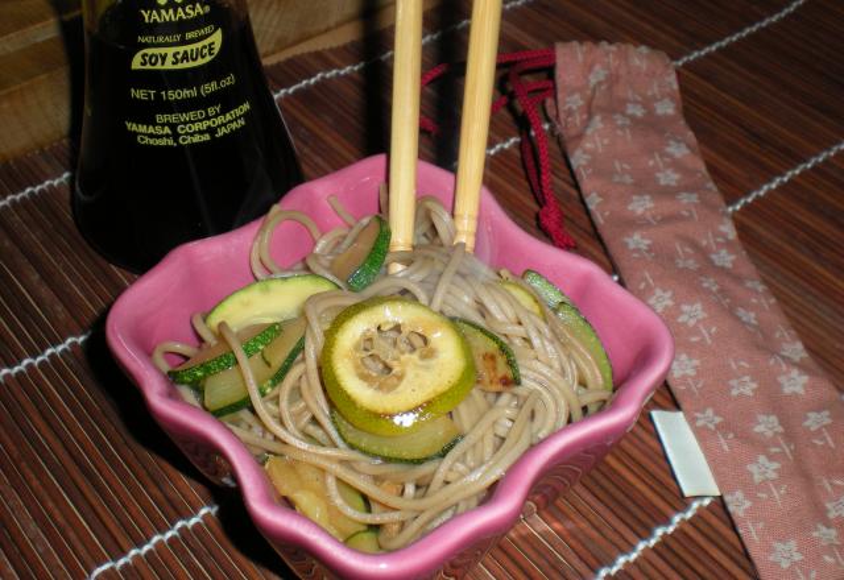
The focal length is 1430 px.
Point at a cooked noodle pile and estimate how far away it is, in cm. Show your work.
Position in the image: (475, 415)
Endpoints: (154, 356), (609, 396)
Span in pixels = √((609 − 154)² + (396 − 356)²) = 457 px
Real span ≈ 10.5 cm
Distance = focal length × real span / span in pixels = 1430 × 10.5 / 457 = 32.9 cm
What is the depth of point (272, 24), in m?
0.478
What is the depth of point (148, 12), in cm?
34.1
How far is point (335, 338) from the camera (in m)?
0.314
